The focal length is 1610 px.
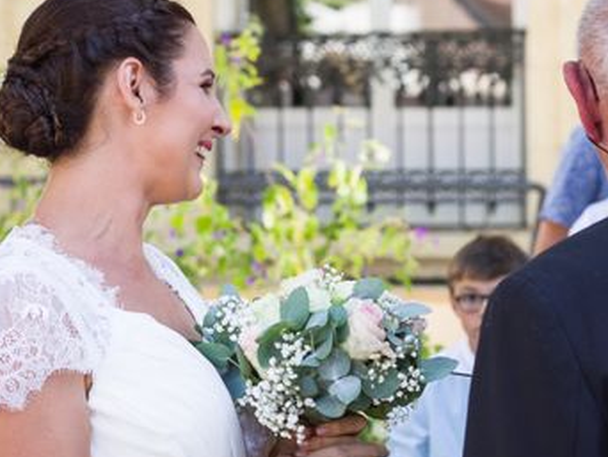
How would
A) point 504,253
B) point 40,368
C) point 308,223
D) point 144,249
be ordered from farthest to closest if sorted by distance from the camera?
point 308,223
point 504,253
point 144,249
point 40,368

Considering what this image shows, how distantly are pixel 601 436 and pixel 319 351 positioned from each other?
671 millimetres

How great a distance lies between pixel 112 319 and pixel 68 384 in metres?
0.15

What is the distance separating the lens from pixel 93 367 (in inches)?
92.6

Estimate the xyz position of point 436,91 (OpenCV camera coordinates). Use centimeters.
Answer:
(96, -99, 1170)

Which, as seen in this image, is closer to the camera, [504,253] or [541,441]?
[541,441]

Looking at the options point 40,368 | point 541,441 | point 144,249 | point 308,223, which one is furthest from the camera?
point 308,223

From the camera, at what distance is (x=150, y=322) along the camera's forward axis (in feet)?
8.06

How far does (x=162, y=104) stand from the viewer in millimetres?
2553

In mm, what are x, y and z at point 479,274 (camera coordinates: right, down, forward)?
(523, 138, 4805)

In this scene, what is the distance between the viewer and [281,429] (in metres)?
2.42

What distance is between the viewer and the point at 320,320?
7.95ft

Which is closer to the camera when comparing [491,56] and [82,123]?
[82,123]

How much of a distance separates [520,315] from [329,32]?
1008 cm

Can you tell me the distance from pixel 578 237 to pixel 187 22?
93 centimetres

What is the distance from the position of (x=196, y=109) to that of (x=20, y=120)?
28 cm

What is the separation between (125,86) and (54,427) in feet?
1.84

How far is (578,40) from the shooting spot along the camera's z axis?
2.13 meters

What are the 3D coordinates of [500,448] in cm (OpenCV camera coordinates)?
(23, 26, 189)

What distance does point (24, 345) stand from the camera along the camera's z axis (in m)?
2.29

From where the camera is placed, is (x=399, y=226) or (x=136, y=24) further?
(x=399, y=226)

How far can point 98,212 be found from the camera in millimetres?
2557

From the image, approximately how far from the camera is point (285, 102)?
11.8 meters
